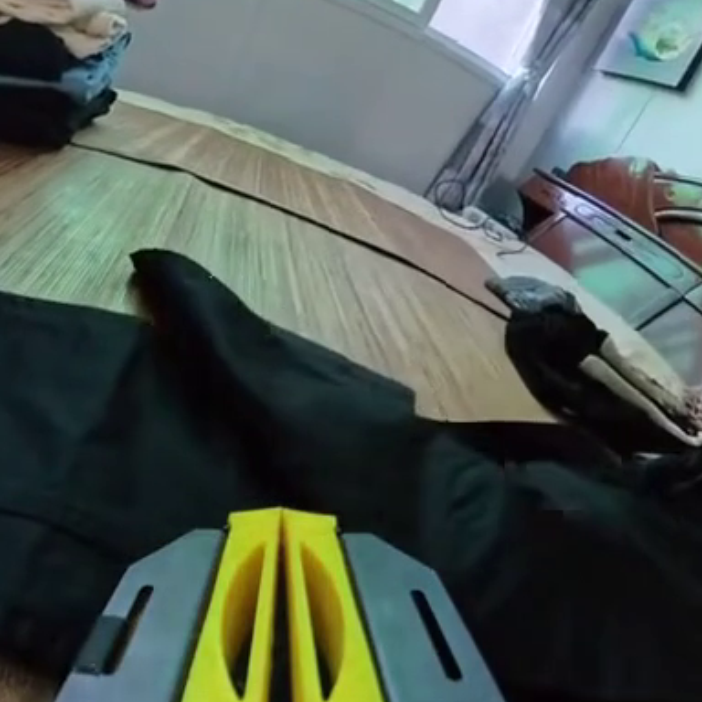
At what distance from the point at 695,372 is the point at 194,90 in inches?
100.40

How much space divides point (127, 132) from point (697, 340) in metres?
1.647

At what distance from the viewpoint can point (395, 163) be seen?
296.8 centimetres

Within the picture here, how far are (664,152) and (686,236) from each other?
25.54 inches

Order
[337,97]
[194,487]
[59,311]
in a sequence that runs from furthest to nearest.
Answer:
[337,97]
[59,311]
[194,487]

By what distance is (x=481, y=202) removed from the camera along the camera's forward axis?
302.3 centimetres

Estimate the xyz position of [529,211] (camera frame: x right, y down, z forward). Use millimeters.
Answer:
(902, -749, 2626)

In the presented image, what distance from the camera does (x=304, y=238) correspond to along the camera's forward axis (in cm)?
86.5

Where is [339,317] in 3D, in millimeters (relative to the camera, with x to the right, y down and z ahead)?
(-14, -41, 632)

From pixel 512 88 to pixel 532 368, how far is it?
2.674 meters

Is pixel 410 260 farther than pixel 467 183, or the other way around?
pixel 467 183

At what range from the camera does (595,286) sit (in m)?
1.962

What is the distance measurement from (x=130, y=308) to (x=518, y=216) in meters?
2.649

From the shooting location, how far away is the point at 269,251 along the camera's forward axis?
0.729m

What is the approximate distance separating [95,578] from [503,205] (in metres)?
3.062

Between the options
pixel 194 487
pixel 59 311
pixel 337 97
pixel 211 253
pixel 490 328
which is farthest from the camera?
pixel 337 97

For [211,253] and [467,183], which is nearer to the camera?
[211,253]

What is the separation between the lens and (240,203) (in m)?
0.885

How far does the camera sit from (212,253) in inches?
24.70

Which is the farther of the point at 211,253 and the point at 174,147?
the point at 174,147

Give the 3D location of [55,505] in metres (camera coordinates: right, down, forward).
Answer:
(-0.142, 0.067, 0.214)

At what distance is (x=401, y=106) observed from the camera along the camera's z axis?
284.2 centimetres

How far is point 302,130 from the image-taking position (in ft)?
9.125
